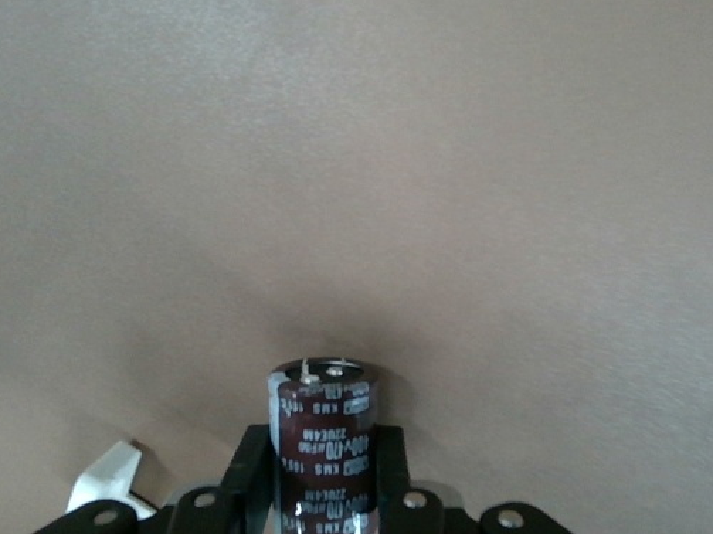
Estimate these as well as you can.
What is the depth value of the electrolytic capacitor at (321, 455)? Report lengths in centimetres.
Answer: Along the camera's viewing axis, the electrolytic capacitor at (321, 455) is 13.9 cm out.
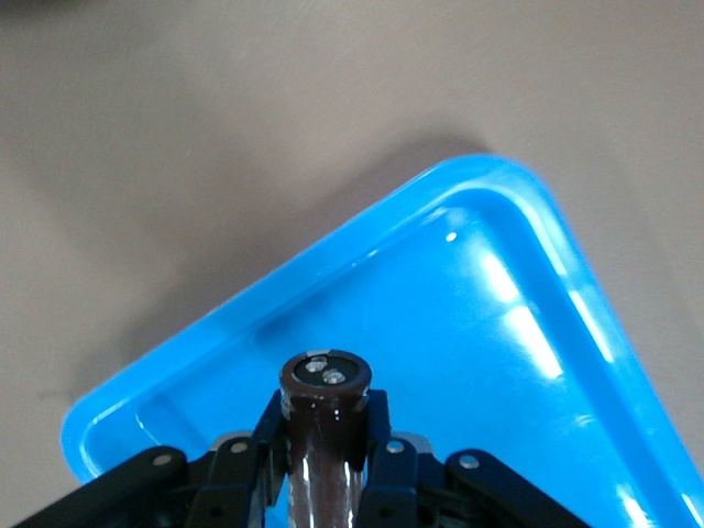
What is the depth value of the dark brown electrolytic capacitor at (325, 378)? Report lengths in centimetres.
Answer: Along the camera's viewing axis, the dark brown electrolytic capacitor at (325, 378) is 13.8 cm out.
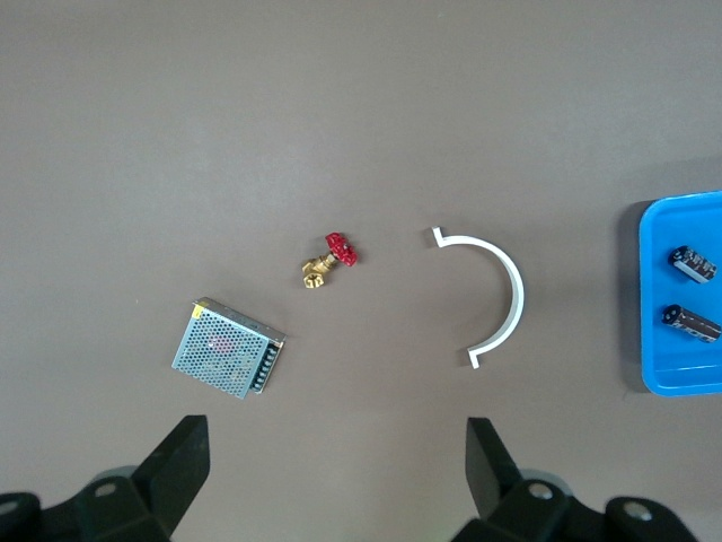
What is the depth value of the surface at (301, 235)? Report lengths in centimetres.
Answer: Along the camera's viewing axis, the surface at (301, 235) is 59.7 cm out.
